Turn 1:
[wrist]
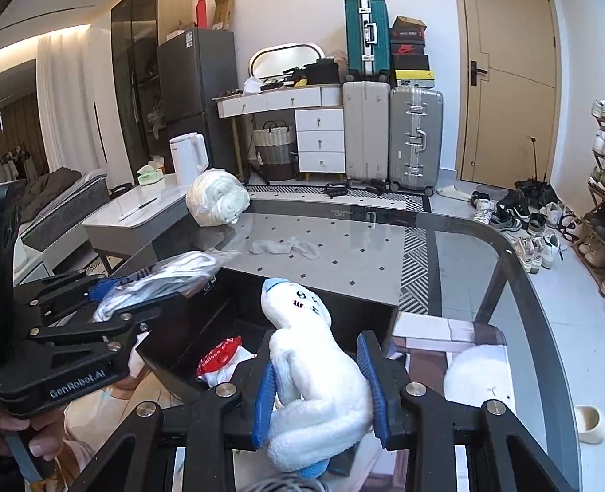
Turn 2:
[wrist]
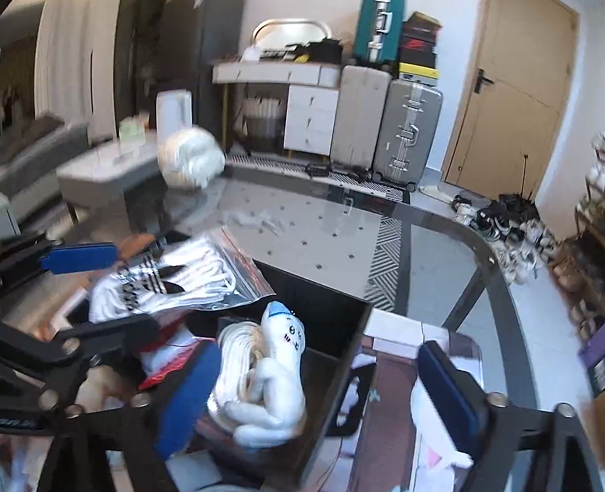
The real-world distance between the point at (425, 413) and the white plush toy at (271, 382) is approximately 0.130 m.
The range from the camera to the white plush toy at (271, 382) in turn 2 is 0.136 m.
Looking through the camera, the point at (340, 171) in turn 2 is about 1.838 m away.
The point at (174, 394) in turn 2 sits 0.071 m from the camera.
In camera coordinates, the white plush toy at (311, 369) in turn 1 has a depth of 0.087 m.
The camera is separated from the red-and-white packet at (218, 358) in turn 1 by 0.219 m.
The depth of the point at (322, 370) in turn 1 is 0.086 m.
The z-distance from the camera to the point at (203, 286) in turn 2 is 0.150 m.
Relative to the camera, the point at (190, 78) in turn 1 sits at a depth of 1.784 m.
